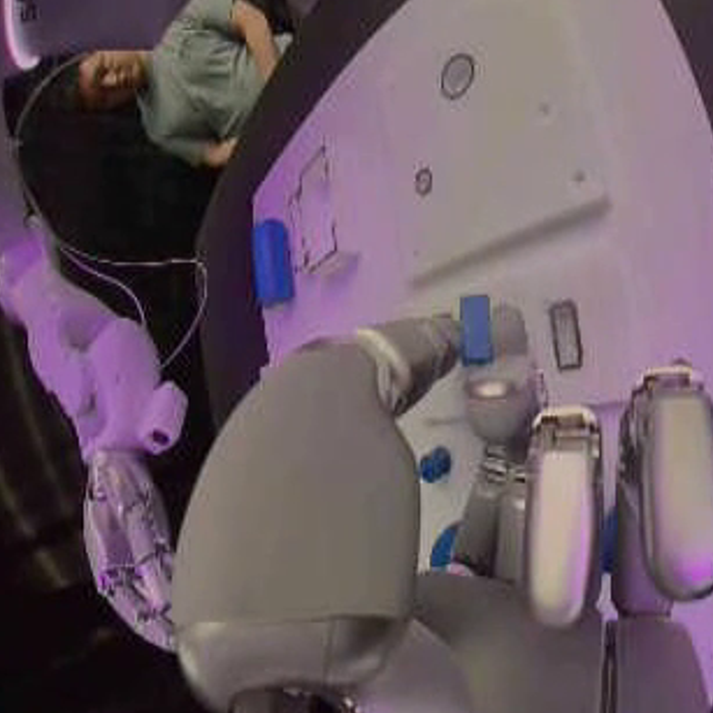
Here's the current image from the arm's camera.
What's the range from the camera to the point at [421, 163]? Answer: roughly 0.165 m
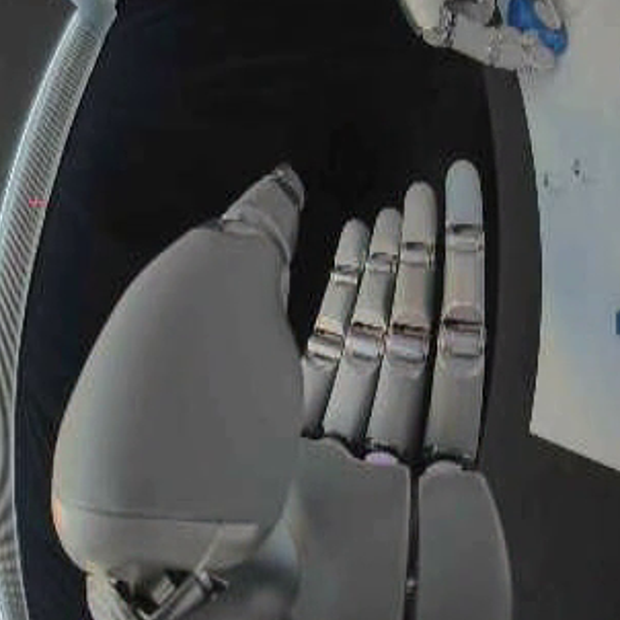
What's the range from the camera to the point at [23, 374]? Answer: roughly 0.609 m
